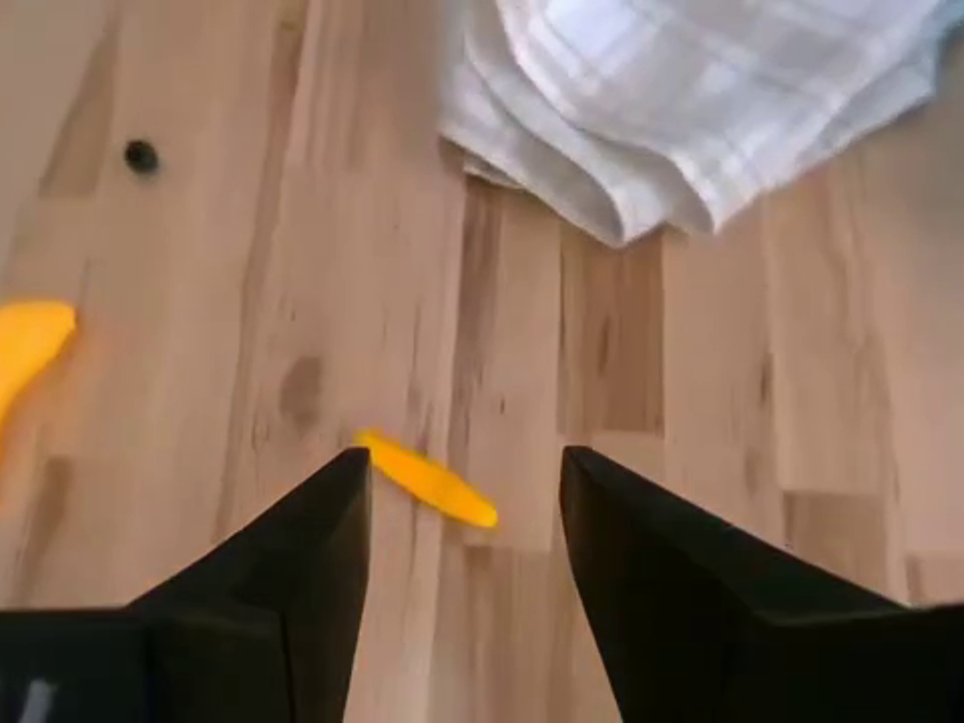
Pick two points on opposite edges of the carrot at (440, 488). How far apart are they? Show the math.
Physical span: about 6.8 cm
Opposite edges: (358, 434), (497, 527)
Apparent span = sqrt((497 - 358)^2 + (527 - 434)^2) = 167 px
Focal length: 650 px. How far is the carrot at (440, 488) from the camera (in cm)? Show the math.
Depth = focal length * physical span / apparent span = 650 * 6.8 / 167 = 26.5 cm
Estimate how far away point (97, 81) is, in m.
0.34
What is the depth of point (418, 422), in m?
0.28
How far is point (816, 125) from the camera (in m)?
0.26
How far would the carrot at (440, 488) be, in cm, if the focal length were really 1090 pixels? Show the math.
Depth = focal length * physical span / apparent span = 1090 * 6.8 / 167 = 44.4 cm
